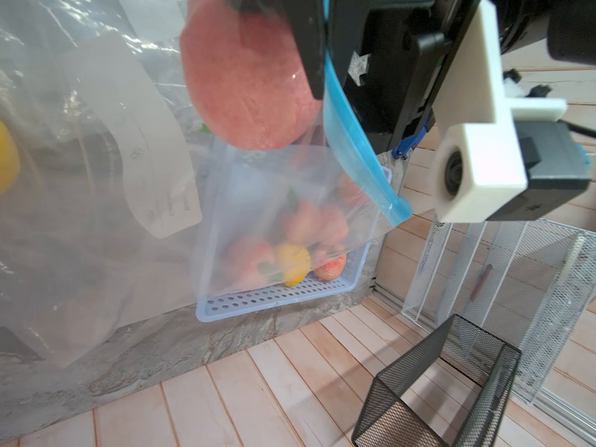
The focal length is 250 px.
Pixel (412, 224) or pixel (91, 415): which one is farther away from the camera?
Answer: pixel (412, 224)
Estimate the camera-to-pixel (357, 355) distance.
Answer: 580 millimetres
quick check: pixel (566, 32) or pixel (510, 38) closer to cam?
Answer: pixel (566, 32)
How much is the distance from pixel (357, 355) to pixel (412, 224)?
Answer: 389 millimetres
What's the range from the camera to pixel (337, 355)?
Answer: 564 millimetres
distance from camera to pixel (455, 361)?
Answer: 551 millimetres
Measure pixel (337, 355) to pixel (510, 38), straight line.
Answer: 580 millimetres
